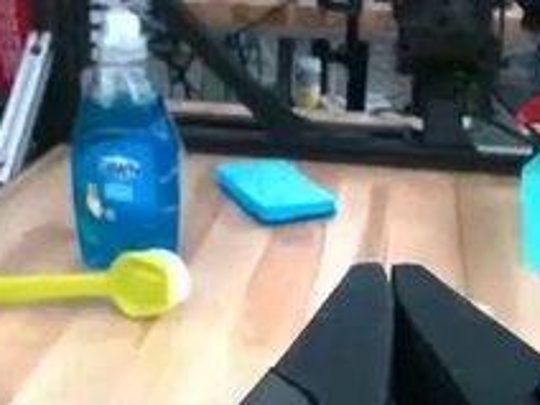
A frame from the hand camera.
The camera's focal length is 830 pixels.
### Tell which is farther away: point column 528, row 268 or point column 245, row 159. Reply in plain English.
I think point column 245, row 159.

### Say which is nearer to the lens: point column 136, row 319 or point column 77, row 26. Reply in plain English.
Point column 136, row 319 is closer.

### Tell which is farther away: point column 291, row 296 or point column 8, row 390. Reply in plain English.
That's point column 291, row 296.

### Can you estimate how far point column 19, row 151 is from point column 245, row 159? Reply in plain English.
roughly 203mm

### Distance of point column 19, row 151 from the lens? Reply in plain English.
It's about 745mm away.

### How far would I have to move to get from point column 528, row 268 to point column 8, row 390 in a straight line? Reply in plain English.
~345mm

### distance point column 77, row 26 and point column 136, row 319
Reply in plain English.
My estimate is 379mm.

